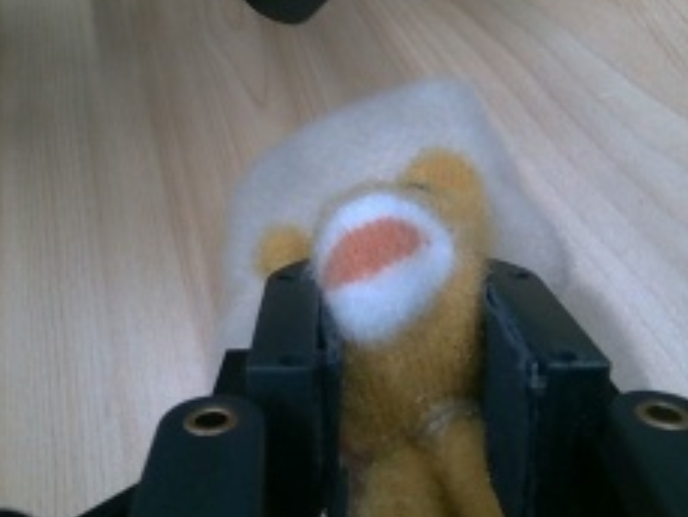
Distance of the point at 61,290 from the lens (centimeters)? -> 21.4 centimeters.
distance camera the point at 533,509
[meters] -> 0.074 meters.
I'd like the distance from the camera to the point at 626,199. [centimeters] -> 19.3 centimeters.
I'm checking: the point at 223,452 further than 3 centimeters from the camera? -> Yes.
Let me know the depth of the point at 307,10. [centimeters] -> 13.5 centimeters.
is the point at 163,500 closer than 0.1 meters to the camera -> Yes.
